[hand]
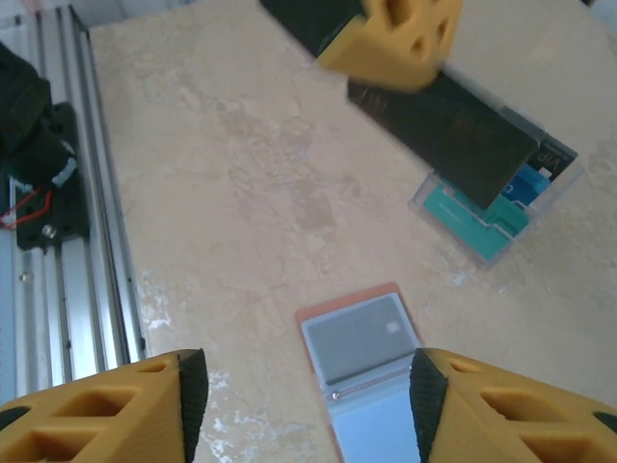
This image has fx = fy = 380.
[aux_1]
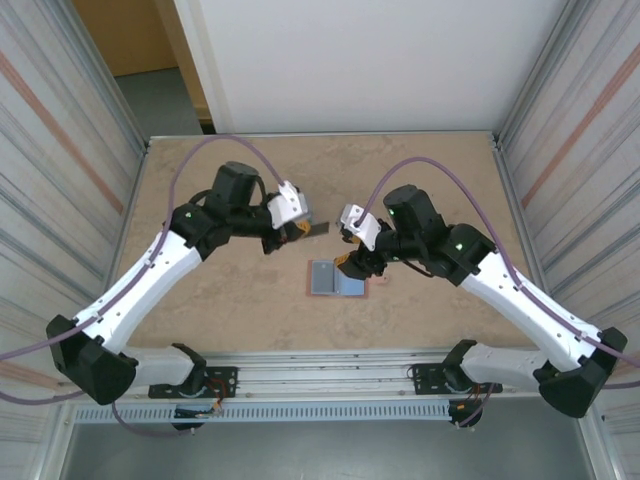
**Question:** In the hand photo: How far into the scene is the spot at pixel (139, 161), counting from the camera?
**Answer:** Around 45.0 centimetres.

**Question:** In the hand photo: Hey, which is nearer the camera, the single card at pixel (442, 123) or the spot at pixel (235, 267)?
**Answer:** The single card at pixel (442, 123).

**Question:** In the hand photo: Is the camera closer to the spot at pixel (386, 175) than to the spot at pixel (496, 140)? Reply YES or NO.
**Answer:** NO

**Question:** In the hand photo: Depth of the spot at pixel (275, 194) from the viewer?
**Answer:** The depth is 42.7 centimetres.

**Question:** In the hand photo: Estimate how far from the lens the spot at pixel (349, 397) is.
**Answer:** I'd estimate 32.6 centimetres.

